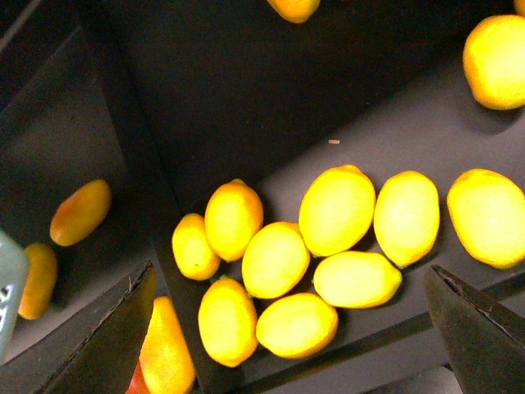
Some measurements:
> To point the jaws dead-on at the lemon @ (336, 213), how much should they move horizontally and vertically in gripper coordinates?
Right 5.3 centimetres; down 7.5 centimetres
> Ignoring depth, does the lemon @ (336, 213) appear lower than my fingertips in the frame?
No
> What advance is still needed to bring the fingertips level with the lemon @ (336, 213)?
15.5 centimetres
